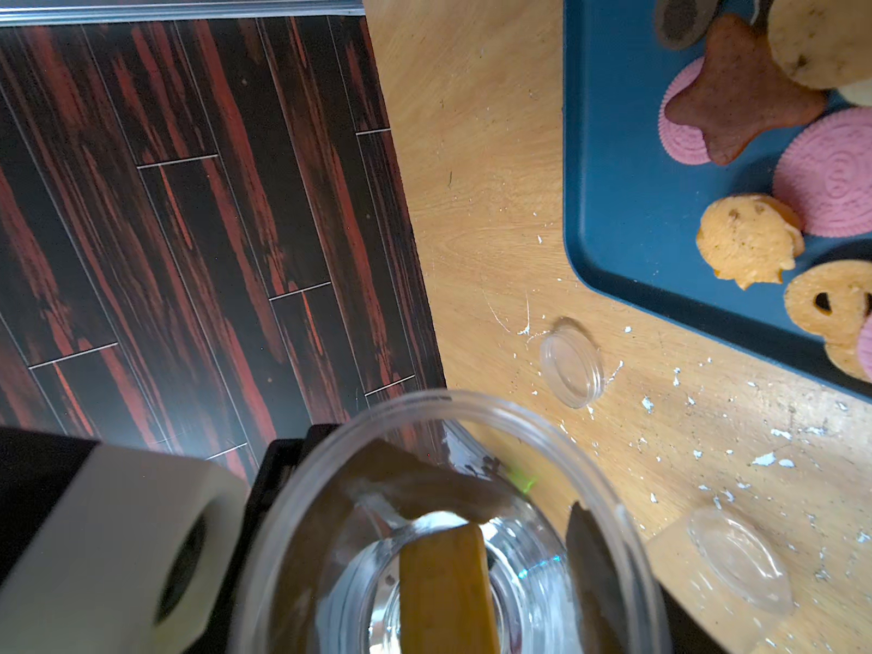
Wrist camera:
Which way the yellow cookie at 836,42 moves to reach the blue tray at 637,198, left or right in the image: left.
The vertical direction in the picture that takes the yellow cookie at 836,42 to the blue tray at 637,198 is down.
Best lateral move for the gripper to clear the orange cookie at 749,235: left.
